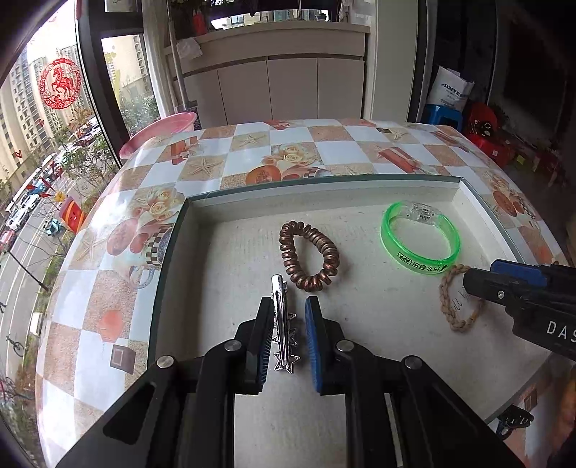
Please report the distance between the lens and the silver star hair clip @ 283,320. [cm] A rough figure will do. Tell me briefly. Roughly 13 cm.
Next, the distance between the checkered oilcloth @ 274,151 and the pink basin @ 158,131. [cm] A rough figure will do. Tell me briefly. I'd say 97 cm.
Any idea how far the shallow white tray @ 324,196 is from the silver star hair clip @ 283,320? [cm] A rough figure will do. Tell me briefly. It's about 11 cm.
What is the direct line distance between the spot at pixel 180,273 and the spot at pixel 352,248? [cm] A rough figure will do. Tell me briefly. About 13 cm apart.
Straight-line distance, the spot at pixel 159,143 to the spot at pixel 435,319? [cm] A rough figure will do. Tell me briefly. Approximately 49 cm.
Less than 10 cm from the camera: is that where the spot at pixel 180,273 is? nope
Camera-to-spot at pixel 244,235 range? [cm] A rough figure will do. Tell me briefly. Close to 19 cm.
